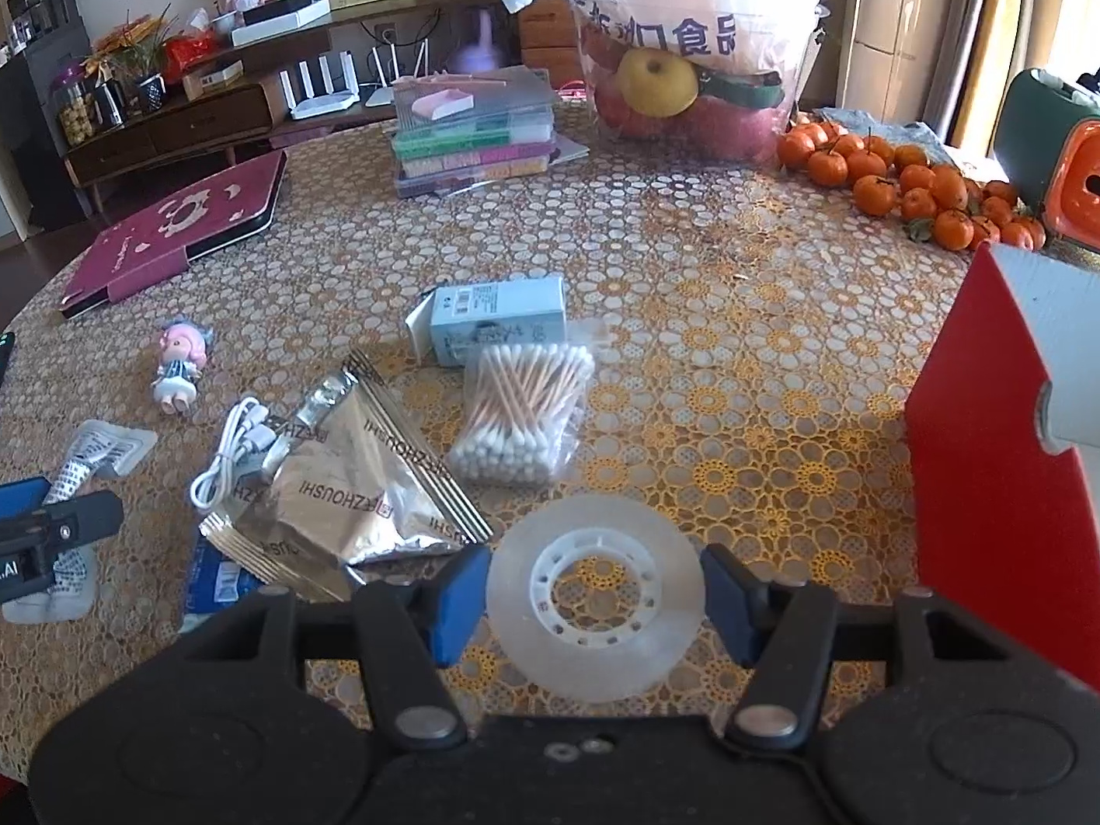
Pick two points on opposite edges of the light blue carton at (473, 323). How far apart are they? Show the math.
Actual size ≈ 8.3 cm
Opposite edges: (408, 331), (564, 313)
Size in pixels = √((564 - 408)² + (331 - 313)²) = 157 px
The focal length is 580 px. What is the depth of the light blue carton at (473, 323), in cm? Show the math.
Distance from the camera = focal length · actual size / size in pixels = 580 · 8.3 / 157 = 30.7 cm
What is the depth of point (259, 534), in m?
0.216
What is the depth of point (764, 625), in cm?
9.0
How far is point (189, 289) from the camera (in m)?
0.382
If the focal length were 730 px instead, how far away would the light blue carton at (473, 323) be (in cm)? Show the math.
Distance from the camera = focal length · actual size / size in pixels = 730 · 8.3 / 157 = 38.6 cm
